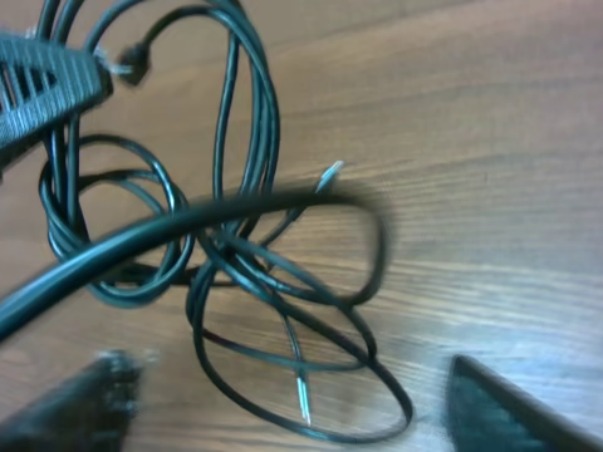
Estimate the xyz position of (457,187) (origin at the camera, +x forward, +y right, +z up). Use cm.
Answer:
(39.6, 15.2, 3.7)

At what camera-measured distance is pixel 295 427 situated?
0.344 meters

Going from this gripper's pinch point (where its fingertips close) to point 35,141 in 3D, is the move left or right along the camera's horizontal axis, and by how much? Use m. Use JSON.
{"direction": "left", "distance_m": 0.100}

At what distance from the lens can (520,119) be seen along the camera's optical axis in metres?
0.406

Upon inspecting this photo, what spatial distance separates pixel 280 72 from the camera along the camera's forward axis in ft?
2.027

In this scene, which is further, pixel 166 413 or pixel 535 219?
pixel 166 413

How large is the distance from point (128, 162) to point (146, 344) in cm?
33.7

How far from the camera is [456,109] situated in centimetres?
44.4

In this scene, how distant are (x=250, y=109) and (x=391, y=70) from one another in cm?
20.8

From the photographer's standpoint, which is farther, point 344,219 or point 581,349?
point 344,219

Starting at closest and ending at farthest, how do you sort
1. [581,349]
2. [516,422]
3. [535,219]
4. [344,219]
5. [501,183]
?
[516,422], [581,349], [535,219], [501,183], [344,219]

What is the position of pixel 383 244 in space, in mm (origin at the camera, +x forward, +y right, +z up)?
(399, 80, -18)

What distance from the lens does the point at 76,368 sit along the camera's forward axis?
0.482 metres

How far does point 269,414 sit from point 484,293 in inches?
8.35

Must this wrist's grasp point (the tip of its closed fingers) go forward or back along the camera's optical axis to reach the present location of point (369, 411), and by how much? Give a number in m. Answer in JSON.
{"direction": "forward", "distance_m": 0.233}

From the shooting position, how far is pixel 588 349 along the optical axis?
289 mm

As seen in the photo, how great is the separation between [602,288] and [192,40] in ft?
2.235

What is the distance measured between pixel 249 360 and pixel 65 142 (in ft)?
0.950

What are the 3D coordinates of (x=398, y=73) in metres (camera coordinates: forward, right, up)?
(0.510, 0.122, 0.192)

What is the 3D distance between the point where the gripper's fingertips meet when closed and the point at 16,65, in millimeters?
142

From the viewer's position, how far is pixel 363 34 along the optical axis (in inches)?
22.86

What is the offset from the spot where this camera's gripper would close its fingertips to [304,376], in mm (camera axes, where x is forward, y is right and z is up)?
(269, 4, -100)

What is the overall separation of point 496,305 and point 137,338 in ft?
1.238

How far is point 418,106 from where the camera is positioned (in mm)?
471

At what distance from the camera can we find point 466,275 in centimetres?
35.1

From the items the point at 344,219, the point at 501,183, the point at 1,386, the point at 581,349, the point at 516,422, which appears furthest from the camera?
the point at 1,386

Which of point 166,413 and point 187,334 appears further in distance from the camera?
point 187,334
